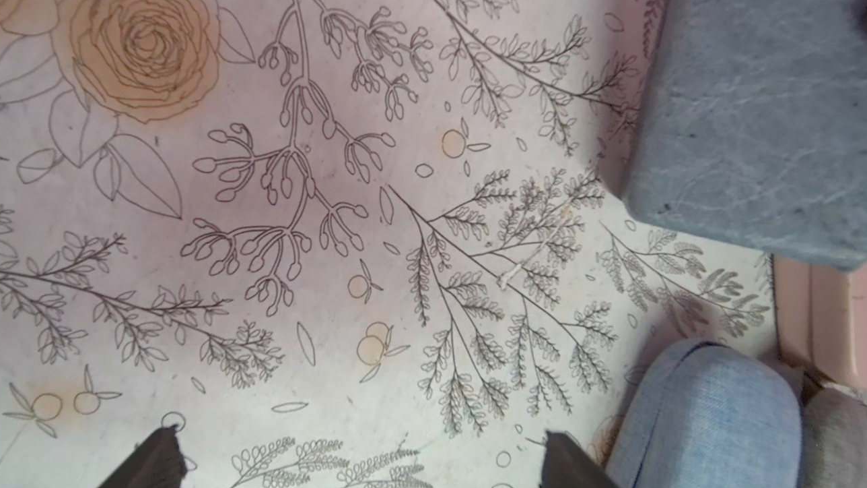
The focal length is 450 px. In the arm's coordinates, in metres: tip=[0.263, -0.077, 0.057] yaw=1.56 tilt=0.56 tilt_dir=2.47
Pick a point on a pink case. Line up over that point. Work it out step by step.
Pink case: at (857, 323)
Where the gripper would land: (318, 355)
Gap right in the image ≈ 0.221 m
Gap up in the image ≈ -0.007 m (measured parallel to the ground, though from here the point appears above the landing spot)
Image right, in the arm's axes = (cos(yaw), sin(yaw)) = (cos(1.56), sin(1.56)) = (0.011, 1.000)
Image up, in the arm's axes = (-sin(yaw), cos(yaw)) = (-1.000, 0.011)
Move = gap right × image right + gap up × image up = 0.221 × (0.011, 1.000) + (-0.007) × (-1.000, 0.011) = (0.009, 0.221) m
Target = tip + move = (0.263, -0.077) + (0.009, 0.221) = (0.272, 0.144) m
Distance to move = √(0.009² + 0.221²) = 0.221 m
Lined up before moving (within 0.02 m)? 0.221 ≥ 0.02, so no
